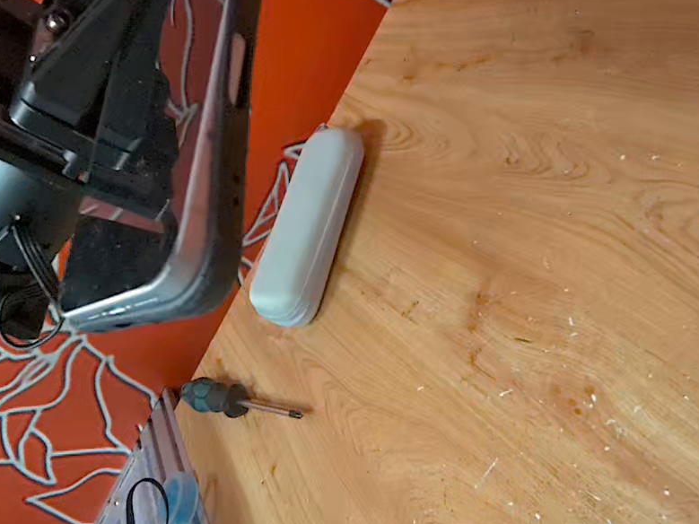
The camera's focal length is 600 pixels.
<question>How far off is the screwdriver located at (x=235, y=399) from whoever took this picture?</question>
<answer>Around 56.8 cm.</answer>
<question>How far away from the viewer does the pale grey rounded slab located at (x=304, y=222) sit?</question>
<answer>Around 54.4 cm.</answer>
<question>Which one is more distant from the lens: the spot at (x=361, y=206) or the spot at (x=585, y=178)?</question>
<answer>The spot at (x=361, y=206).</answer>
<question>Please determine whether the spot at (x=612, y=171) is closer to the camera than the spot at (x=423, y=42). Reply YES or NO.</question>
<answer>YES.</answer>
